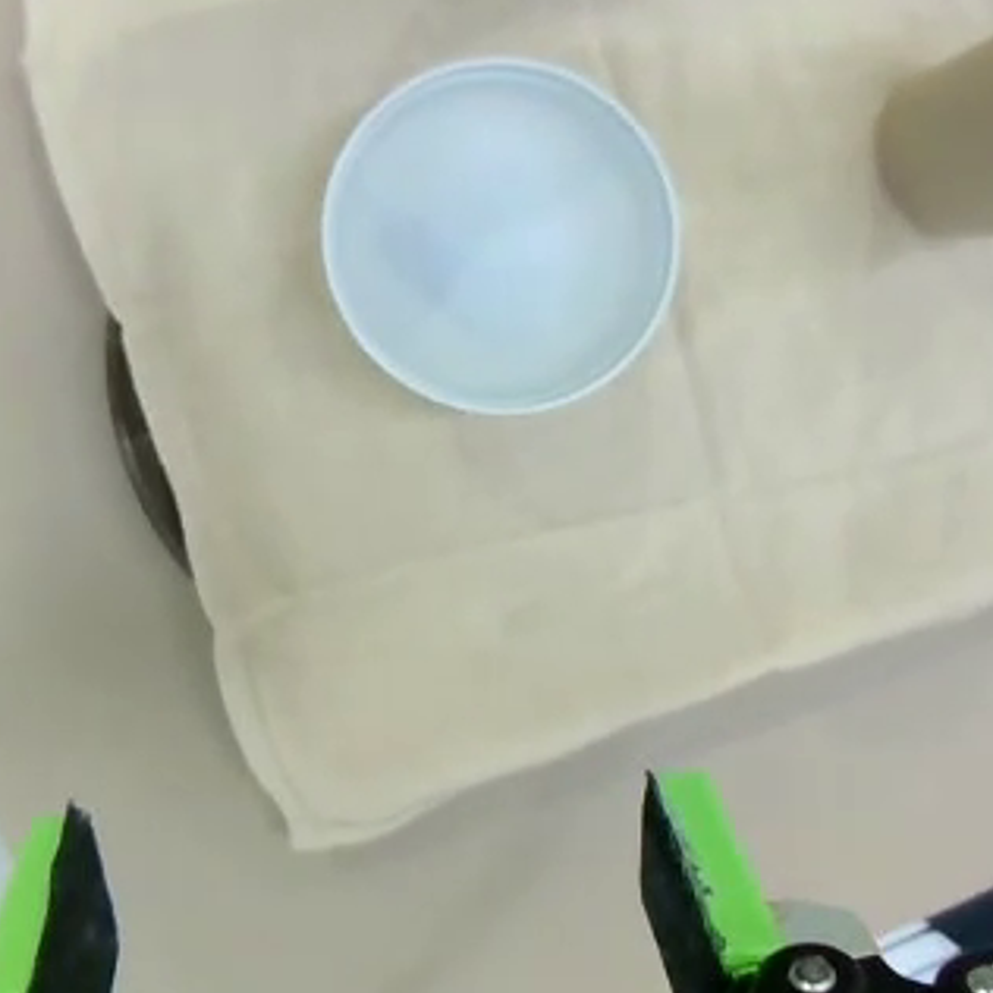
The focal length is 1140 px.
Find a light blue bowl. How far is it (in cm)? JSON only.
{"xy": [501, 208], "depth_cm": 39.7}
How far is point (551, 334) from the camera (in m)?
0.397
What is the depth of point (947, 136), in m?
0.359
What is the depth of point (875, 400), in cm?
43.2
